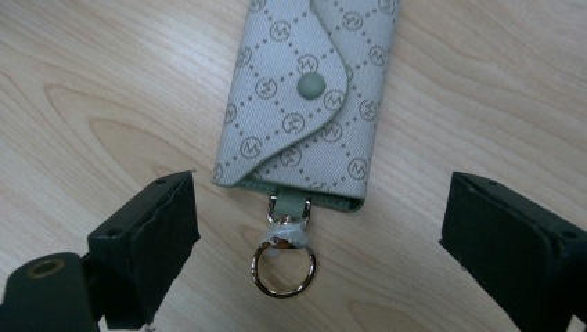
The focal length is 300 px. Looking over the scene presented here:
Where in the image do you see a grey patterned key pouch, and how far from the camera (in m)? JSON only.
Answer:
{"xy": [309, 97], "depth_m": 0.116}

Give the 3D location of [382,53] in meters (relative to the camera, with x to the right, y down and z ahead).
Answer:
(0.039, -0.048, 0.129)

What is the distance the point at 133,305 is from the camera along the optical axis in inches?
2.55

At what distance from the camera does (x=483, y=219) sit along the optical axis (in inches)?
3.05

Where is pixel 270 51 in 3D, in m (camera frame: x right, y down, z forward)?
(-0.009, -0.045, 0.119)

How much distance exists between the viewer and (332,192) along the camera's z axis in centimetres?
11.9

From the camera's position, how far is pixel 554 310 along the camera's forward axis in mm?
63

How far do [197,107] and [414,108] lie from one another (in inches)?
4.05

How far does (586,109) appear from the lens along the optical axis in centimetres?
14.0

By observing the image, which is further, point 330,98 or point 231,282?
point 231,282

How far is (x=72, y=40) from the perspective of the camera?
5.78 inches

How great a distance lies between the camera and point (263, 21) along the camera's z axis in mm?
122

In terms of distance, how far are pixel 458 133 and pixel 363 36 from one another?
64mm

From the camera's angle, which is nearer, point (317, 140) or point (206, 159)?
point (317, 140)

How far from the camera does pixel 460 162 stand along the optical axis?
0.140 m

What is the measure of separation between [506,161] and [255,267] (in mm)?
125

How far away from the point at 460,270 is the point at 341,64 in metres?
0.105
